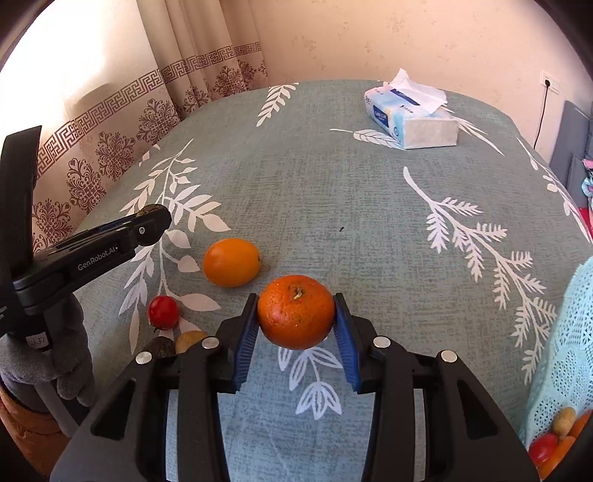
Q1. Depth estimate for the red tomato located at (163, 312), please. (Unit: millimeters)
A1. The red tomato located at (163, 312) sits about 147 millimeters away.

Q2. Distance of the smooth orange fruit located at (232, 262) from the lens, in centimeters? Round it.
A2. Depth: 16 centimeters.

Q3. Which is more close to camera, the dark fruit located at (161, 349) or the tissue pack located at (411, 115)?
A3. The dark fruit is closer.

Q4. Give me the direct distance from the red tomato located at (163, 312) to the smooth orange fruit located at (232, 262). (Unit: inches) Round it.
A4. I'd say 3 inches.

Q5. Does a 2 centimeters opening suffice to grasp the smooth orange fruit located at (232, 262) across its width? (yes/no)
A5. No

